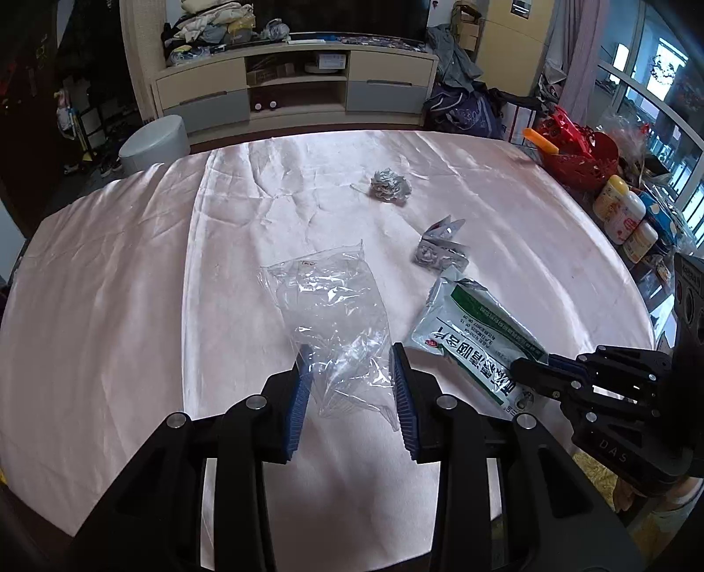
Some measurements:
> Which has more distance from the camera: the point at (400, 276) or the point at (343, 194)?
The point at (343, 194).
> Checking: how far is the point at (202, 118) from my camera right now? [inches]
About 40.3 in.
> Estimate the extra distance from the camera to the point at (520, 201) compared with the point at (534, 254). [inches]
About 2.5 in.
> Tell me the distance from the camera to the point at (489, 206). [inches]
About 12.5 in.
> Is the gap between the camera and the point at (430, 95) smaller than 30 in?
No.
> how far between the point at (202, 118) and the point at (534, 254)
[inches]
About 57.7 in.
